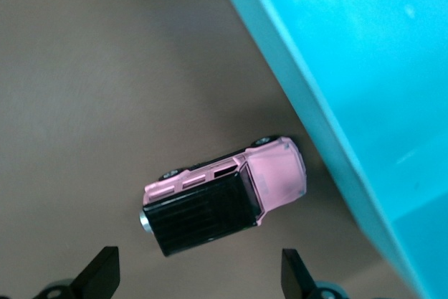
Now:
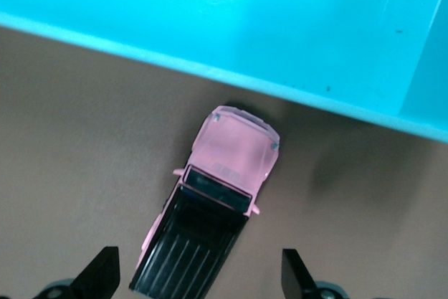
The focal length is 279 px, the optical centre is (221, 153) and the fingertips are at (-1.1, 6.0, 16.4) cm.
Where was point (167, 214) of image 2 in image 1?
[211, 182]
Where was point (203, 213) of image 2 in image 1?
[234, 200]
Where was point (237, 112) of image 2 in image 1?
[298, 153]
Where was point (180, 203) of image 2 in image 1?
[227, 183]
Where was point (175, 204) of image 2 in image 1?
[222, 181]
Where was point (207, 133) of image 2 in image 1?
[271, 152]
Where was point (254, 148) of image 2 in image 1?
[289, 184]
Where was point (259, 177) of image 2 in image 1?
[277, 204]
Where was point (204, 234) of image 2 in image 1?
[223, 214]
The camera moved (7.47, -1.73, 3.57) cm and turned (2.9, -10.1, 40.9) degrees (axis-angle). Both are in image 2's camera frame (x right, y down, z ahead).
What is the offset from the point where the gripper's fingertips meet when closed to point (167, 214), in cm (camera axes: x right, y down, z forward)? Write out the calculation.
Same point in image 1: (211, 182)
Lens distortion: small
With the camera's turn undone = (211, 182) rotated by (-2.9, 10.1, -40.9) degrees = (283, 178)
Disparity in x = 283 - 167 = 116 px
Pixels from centre = 283 - 221 = 62 px
Depth = (focal length * move right - pixels from centre * move ahead) / disparity = (279 * 7.47 - 62 * 3.57) / 116 = (2084.13 - 221.34) / 116 = 1862.79 / 116 = 16.1 cm
Right of the camera = (x - centre x) * depth / focal length = (167 - 221) * 16.1 / 279 = -3.1 cm
Down from the camera = (y - centre y) * depth / focal length = (214 - 153) * 16.1 / 279 = 3.5 cm
From the fingertips = (right, down, depth) - fingertips = (-3.1, 3.5, 16.1) - (-1.1, 6.0, 16.4) = (-2.0, -2.5, -0.3) cm
Would the fingertips close on that exact spot? no
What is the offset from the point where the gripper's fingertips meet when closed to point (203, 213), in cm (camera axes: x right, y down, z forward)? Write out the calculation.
Same point in image 1: (234, 200)
Lens distortion: small
With the camera's turn undone = (234, 200) rotated by (-2.9, 10.1, -40.9) degrees = (315, 177)
Disparity in x = 315 - 203 = 112 px
Pixels from centre = 315 - 221 = 94 px
Depth = (focal length * move right - pixels from centre * move ahead) / disparity = (279 * 7.47 - 94 * 3.57) / 112 = (2084.13 - 335.58) / 112 = 1748.55 / 112 = 15.6 cm
Right of the camera = (x - centre x) * depth / focal length = (203 - 221) * 15.6 / 279 = -1.0 cm
Down from the camera = (y - centre y) * depth / focal length = (213 - 153) * 15.6 / 279 = 3.4 cm
From the fingertips = (right, down, depth) - fingertips = (-1.0, 3.4, 15.6) - (-1.1, 6.0, 16.4) = (0.1, -2.6, -0.8) cm
Would the fingertips close on that exact spot? no
